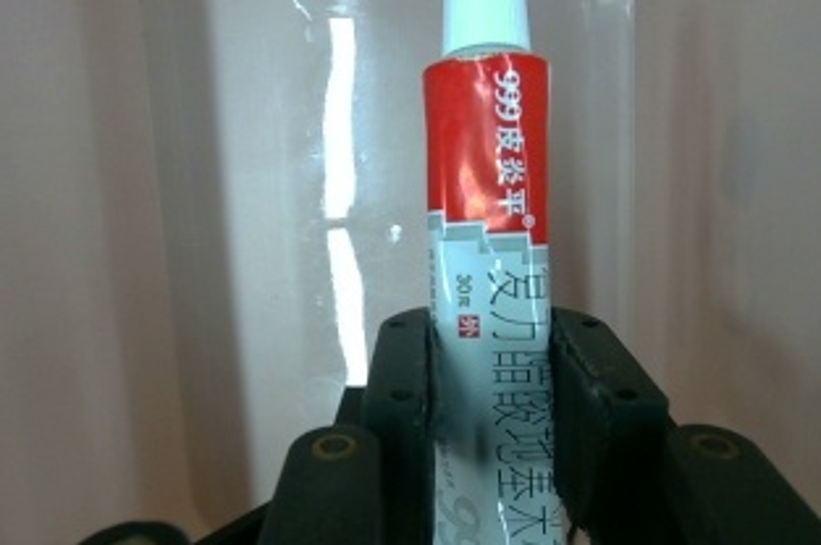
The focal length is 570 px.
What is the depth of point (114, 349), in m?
0.184
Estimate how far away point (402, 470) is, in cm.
7.5
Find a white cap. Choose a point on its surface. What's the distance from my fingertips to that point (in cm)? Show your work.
Where the fingertips would meet: pixel (491, 352), depth ≈ 11.4 cm
White cap: pixel (491, 30), depth ≈ 9.3 cm
Ahead = object depth − fingertip depth = 9.3 − 11.4 = -2.1 cm
Right of the fingertips ≈ -0.1 cm
Down from the fingertips ≈ -5.4 cm
Total distance = √(ahead² + right² + down²) = √((-2.1)² + (-0.1)² + (-5.4)²) = 5.8 cm
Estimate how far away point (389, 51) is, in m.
0.166
